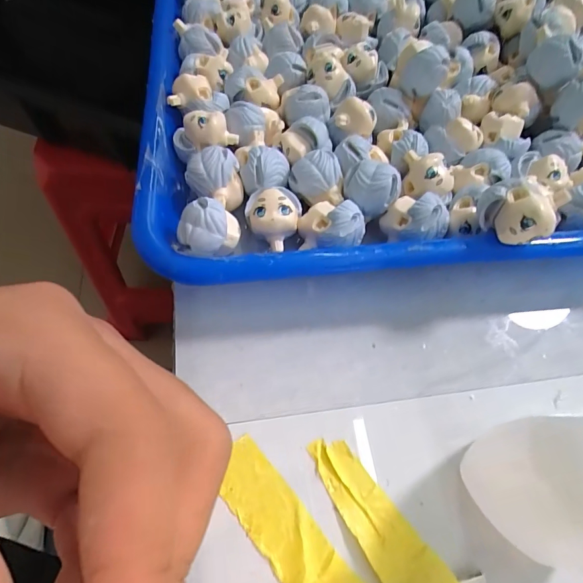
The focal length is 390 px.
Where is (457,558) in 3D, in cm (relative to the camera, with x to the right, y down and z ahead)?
(5.6, 9.0, 13.1)

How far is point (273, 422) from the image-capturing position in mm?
152

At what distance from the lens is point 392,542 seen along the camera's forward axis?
13.3 centimetres

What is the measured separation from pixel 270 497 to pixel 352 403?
1.82 inches

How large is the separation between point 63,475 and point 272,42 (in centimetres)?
22.2

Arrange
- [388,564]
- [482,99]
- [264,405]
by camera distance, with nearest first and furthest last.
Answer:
[388,564] → [264,405] → [482,99]

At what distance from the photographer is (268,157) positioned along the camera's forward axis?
6.78 inches

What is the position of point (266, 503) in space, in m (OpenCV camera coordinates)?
(-0.009, 0.074, 0.137)

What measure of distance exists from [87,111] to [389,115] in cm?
43.0

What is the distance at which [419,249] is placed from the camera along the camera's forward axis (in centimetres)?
15.4

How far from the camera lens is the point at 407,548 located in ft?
0.434

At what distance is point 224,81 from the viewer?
202mm

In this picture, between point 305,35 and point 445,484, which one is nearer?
point 445,484

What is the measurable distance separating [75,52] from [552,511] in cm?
69.2

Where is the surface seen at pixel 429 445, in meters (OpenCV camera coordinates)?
(0.053, 0.059, 0.151)

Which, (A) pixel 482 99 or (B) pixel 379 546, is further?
(A) pixel 482 99

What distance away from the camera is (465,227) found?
16.9cm

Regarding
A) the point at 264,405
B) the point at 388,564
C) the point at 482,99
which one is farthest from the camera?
the point at 482,99

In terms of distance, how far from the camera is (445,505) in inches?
5.53

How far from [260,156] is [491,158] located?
105 mm

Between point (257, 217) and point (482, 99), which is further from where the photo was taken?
point (482, 99)

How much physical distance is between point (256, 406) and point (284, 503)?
0.036 m

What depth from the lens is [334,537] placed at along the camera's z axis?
13.4 cm
